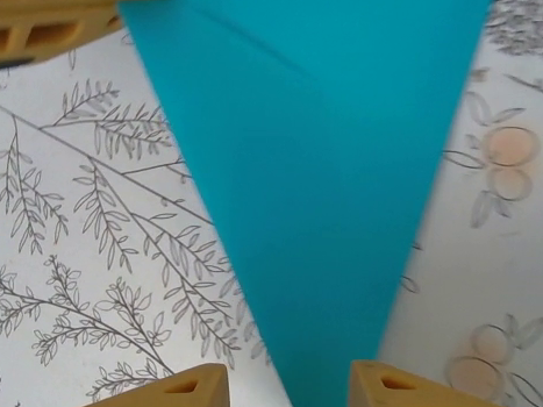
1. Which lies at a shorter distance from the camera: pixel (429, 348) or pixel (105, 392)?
Pixel (429, 348).
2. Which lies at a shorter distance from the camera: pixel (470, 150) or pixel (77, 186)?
Pixel (470, 150).
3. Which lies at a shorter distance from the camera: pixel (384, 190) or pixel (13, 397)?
Pixel (384, 190).
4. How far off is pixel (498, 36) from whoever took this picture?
12.6 cm.
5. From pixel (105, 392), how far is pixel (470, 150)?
13.0 cm.
